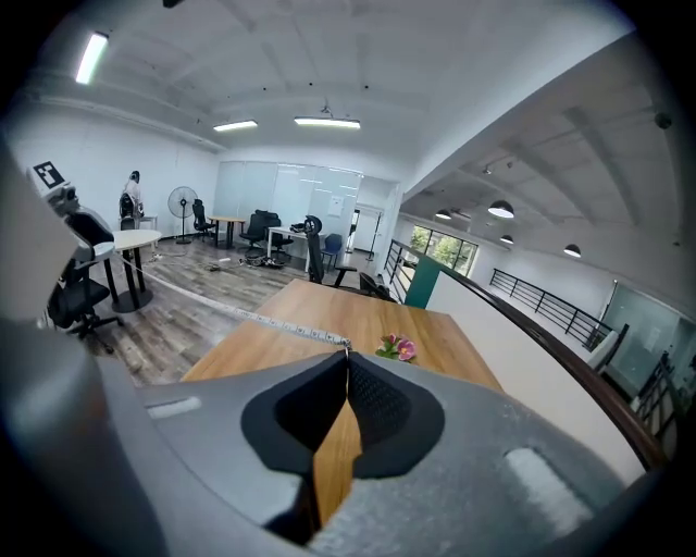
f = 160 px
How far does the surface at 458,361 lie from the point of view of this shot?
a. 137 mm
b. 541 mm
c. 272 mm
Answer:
b.
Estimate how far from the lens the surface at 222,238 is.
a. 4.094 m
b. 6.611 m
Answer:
a.
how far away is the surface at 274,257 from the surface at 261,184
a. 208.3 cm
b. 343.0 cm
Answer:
a.
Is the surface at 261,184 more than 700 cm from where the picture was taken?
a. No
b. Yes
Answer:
a.
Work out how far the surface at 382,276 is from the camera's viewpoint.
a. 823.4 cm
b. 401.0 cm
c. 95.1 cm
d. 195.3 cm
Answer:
b.
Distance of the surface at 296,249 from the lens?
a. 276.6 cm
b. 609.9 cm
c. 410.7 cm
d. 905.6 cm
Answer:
c.
